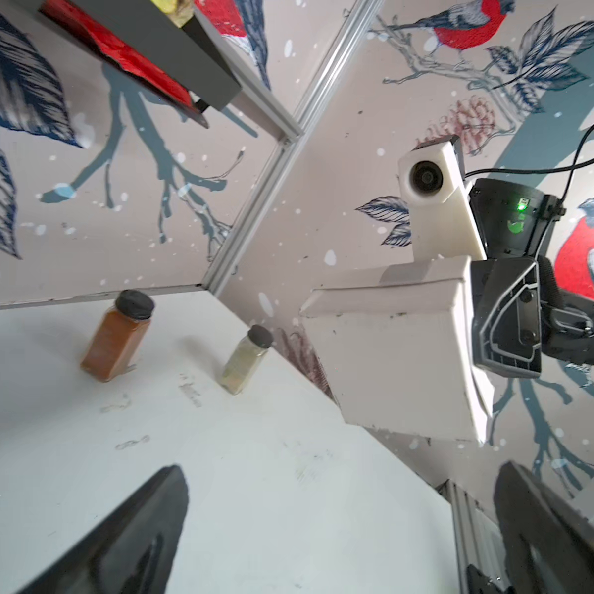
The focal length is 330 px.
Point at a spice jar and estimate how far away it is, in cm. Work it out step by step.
Position in the image: (125, 322)
Endpoints: (97, 378), (140, 291)
Span in pixels = sqrt((140 - 97)**2 + (378 - 291)**2) = 97 px
Real span ~ 11.4 cm
Distance = focal length * real span / span in pixels = 330 * 11.4 / 97 = 38.8 cm
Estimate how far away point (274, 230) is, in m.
0.831
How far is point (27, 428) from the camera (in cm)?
32.6
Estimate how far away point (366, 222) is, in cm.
76.8
